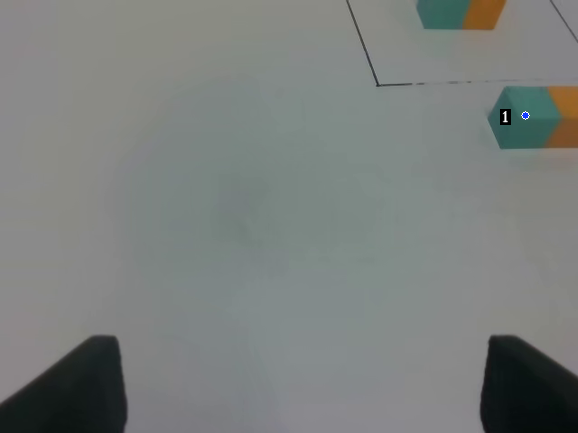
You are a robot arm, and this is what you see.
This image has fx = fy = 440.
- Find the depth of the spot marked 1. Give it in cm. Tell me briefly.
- Estimated at 42.5 cm.
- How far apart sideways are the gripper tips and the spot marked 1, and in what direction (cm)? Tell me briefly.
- Probably 22.3 cm right.
